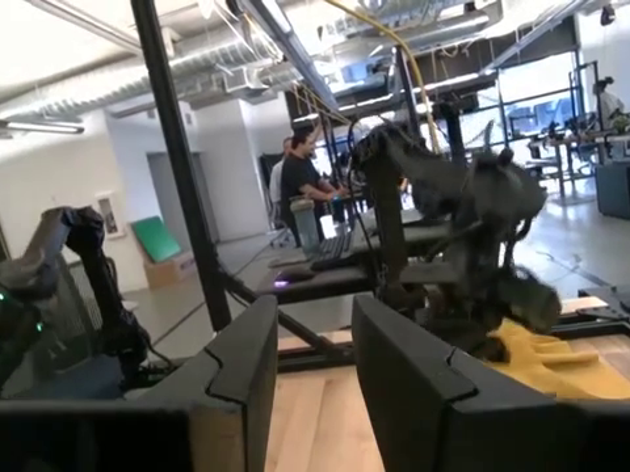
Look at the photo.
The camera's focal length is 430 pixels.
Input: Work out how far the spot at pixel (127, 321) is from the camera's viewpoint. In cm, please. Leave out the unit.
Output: 87.4
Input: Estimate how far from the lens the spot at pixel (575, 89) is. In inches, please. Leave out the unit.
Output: 209.6
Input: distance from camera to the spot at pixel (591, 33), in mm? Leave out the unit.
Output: 5154
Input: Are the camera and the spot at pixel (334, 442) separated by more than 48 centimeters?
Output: yes
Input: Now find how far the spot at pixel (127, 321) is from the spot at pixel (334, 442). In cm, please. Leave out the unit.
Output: 51.1
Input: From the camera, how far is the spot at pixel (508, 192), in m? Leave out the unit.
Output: 0.433
